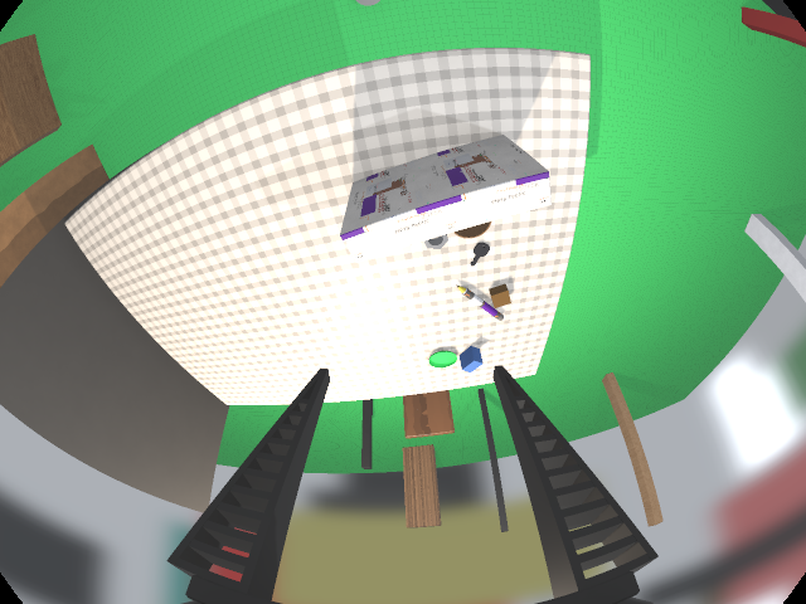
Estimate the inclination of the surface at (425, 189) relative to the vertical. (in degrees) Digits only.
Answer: 0
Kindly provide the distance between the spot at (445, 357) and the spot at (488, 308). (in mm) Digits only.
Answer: 173
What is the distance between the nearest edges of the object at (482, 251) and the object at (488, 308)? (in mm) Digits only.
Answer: 42
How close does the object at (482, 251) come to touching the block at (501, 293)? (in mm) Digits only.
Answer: 64
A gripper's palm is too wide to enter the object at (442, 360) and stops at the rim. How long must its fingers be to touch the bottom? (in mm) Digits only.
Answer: 7
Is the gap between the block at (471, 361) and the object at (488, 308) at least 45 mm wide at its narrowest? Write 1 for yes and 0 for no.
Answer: 1
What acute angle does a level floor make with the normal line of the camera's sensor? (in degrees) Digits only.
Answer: 45
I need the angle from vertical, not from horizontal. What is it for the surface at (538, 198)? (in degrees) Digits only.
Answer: 90
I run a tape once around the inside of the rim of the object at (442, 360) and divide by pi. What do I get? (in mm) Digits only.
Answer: 59
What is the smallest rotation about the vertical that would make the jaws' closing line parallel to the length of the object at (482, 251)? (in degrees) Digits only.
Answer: 69
